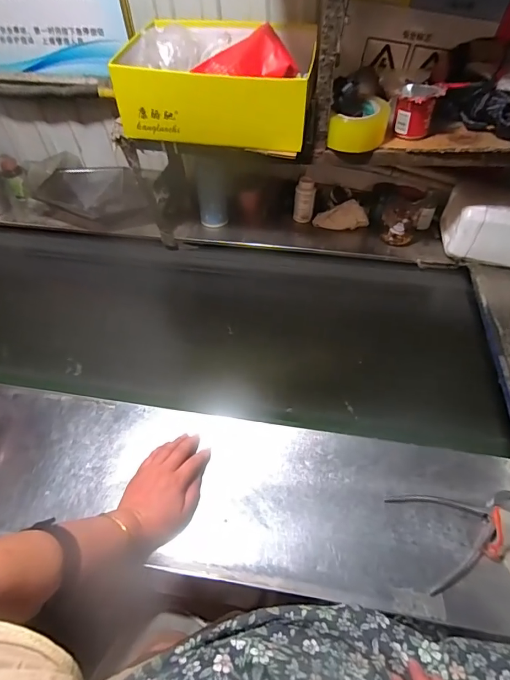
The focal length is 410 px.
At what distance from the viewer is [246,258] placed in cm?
98.3

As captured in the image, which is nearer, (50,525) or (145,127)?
(50,525)

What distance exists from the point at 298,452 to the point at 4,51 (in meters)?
1.134

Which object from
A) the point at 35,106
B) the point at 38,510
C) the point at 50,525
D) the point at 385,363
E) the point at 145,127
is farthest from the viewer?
the point at 35,106

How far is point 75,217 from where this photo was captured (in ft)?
3.429

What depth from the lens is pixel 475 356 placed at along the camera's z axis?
75.9 cm

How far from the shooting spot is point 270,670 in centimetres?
39.3

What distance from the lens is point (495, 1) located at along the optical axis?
0.761m

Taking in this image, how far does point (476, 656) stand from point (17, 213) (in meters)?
1.307

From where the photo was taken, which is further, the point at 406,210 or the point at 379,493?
the point at 406,210

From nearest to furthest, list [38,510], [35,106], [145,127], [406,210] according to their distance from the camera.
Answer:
[38,510] < [145,127] < [406,210] < [35,106]

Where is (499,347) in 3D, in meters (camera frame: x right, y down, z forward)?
(0.461, 0.014, 0.761)

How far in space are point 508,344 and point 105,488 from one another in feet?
2.431

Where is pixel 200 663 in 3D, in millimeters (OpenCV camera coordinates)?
(-52, 307, 389)

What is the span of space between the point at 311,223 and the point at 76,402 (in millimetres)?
679

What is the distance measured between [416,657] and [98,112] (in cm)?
126.2

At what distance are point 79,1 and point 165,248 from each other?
53.4 cm

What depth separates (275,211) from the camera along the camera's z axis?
103.1cm

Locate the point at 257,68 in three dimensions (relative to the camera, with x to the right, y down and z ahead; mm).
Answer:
(4, -492, 737)

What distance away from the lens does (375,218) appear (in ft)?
3.357

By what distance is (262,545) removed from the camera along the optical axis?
0.540 meters

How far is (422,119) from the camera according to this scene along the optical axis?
710 mm

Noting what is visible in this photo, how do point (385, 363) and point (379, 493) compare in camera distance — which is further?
point (385, 363)
